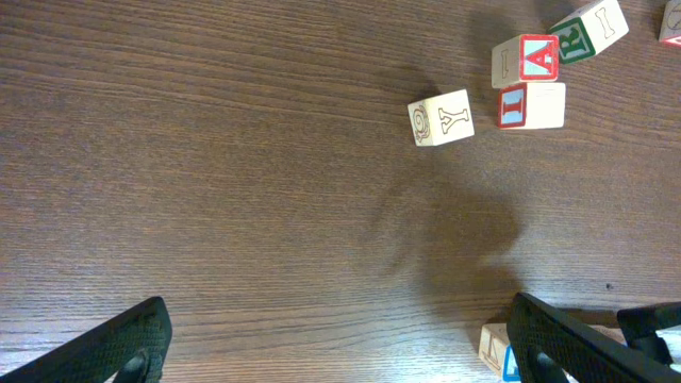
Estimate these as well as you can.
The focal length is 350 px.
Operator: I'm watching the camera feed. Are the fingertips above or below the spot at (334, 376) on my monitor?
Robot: The fingertips appear above the spot at (334, 376) in the 2D image.
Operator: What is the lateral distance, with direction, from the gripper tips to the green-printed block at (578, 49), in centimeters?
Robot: Just about 17.0 centimeters right.
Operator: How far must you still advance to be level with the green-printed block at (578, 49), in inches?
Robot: Around 7.7 inches forward.
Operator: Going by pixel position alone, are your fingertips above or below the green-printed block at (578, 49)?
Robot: The fingertips appear below the green-printed block at (578, 49) in the picture.
